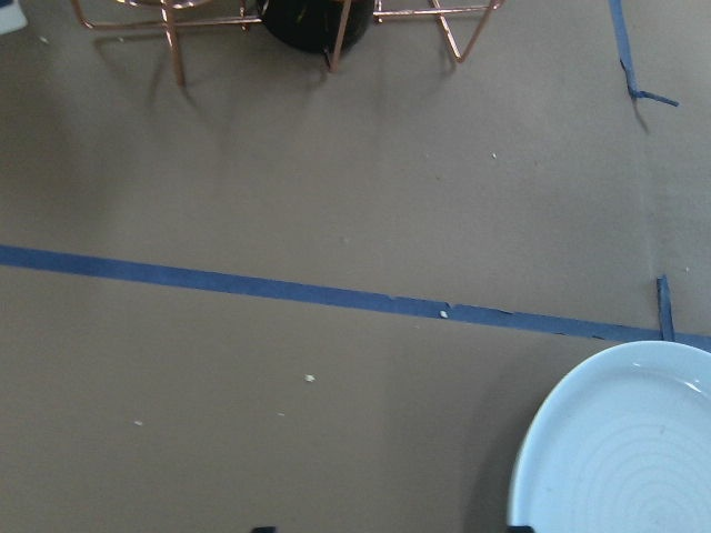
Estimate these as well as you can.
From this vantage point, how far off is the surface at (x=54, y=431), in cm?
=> It's roughly 21.7cm from the lens.
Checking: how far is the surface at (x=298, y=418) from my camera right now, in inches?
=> The depth is 9.4in.
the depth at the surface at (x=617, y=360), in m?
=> Maybe 0.264m.
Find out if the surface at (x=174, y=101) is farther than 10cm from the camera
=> yes
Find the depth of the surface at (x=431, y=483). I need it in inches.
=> The camera is 9.5in from the surface at (x=431, y=483).
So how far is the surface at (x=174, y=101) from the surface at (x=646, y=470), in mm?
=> That's roughly 313mm.
